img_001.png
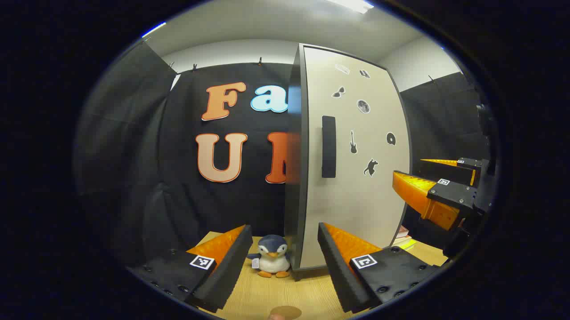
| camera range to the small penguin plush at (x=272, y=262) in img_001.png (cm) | 39.9 |
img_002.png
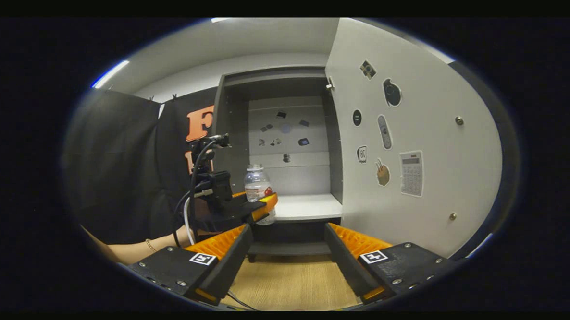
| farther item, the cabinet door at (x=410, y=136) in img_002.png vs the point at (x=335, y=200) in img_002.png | point at (x=335, y=200) in img_002.png |
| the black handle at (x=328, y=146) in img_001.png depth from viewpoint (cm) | 28.4 |
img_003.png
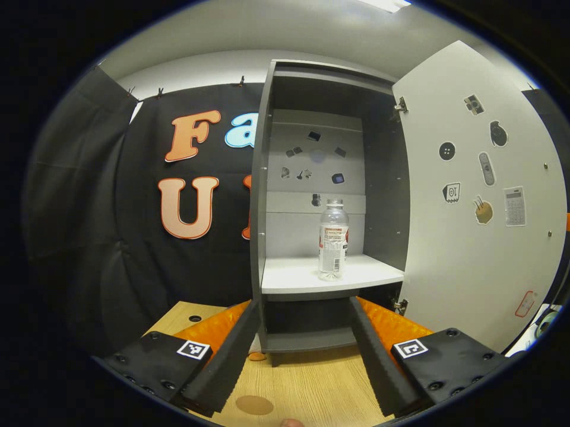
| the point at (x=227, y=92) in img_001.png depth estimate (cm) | 78.6 |
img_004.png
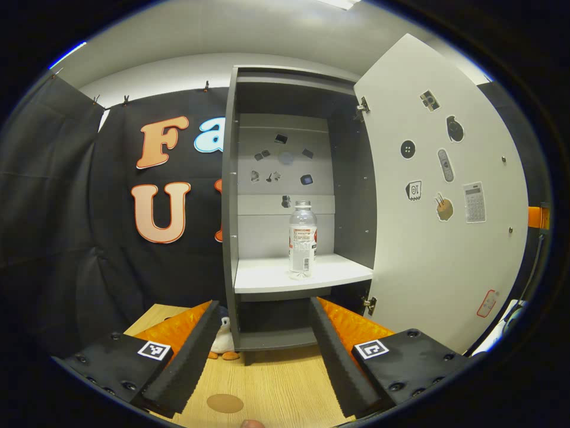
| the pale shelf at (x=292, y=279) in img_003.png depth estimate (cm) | 41.1 |
